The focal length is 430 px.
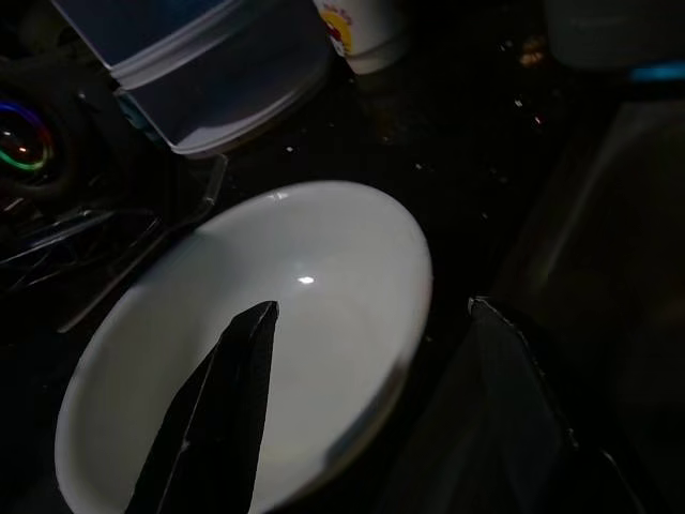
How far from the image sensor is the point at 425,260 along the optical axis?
0.518 feet

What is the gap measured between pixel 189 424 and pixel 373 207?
13.6 cm

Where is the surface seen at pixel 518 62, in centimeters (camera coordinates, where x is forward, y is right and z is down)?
(31.3, 12.8, -13.4)

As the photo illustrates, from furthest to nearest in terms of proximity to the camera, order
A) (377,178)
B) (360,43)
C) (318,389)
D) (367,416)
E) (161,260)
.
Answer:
(360,43)
(377,178)
(161,260)
(318,389)
(367,416)

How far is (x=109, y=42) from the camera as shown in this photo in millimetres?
430

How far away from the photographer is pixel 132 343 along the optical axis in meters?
0.201

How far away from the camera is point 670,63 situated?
0.807 ft

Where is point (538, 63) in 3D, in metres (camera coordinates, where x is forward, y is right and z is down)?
(0.299, 0.137, -0.128)

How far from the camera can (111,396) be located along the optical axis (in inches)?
7.22

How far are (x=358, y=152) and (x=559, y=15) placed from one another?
152mm

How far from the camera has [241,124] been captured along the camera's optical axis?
43.7 cm

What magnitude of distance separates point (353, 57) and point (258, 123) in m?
0.115

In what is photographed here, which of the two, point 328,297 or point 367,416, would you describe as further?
point 328,297

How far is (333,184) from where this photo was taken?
0.680 ft

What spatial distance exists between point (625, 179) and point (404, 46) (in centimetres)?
25.4

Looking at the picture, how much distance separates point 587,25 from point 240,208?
224mm

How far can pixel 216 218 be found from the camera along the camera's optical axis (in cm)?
22.8

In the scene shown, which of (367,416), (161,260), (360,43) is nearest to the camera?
(367,416)

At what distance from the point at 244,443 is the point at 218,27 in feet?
1.336

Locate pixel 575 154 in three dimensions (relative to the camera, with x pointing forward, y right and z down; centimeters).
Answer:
(24.2, 13.2, -5.2)

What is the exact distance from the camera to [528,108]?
26.7cm

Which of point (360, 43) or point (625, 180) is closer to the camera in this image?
point (625, 180)

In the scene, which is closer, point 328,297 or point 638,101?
point 328,297
